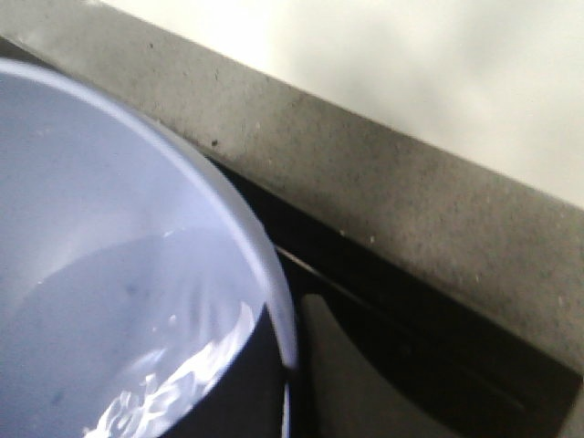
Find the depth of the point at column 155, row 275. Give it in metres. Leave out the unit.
0.147
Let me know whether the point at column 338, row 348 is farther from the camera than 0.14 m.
Nope.
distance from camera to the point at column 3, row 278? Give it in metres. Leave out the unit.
0.148
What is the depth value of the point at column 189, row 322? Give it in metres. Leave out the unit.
0.144
